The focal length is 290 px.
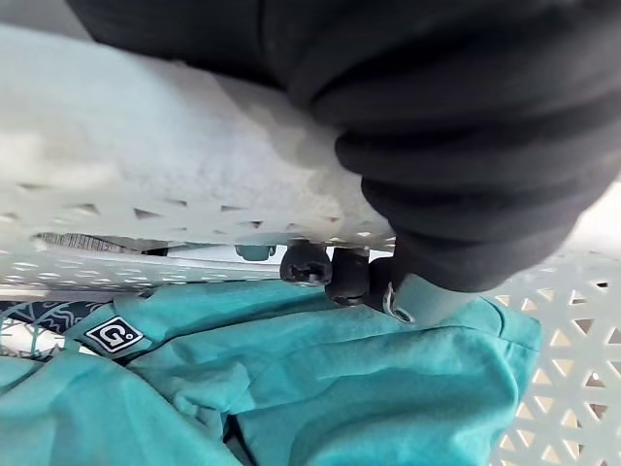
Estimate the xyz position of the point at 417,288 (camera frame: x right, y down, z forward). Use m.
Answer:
(0.033, 0.015, 0.096)

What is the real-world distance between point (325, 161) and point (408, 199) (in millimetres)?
24

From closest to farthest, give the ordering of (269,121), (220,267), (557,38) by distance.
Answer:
(557,38) → (269,121) → (220,267)

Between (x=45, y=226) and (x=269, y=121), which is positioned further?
(x=45, y=226)

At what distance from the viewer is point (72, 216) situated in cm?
8.5

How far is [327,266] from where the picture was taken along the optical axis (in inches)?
4.32

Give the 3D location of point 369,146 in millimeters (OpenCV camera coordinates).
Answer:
(11, -21, 62)

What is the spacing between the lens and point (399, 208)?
7.0cm

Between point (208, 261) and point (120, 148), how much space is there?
9.6cm

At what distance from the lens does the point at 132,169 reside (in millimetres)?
67

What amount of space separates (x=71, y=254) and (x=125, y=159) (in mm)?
98

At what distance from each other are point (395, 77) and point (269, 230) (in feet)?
0.22

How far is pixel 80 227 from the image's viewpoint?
92mm

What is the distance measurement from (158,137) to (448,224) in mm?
65

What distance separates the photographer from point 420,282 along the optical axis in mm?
92

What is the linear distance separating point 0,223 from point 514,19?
129 millimetres

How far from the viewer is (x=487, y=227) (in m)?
0.06

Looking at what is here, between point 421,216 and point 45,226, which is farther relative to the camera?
point 45,226

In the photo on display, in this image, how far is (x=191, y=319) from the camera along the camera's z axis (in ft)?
0.60

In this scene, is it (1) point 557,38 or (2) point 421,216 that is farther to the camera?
(2) point 421,216

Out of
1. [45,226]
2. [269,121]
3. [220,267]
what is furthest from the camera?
[220,267]

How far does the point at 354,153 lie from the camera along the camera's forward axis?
0.07 metres

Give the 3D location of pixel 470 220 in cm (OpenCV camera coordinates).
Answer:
(3.3, -0.5, 6.2)
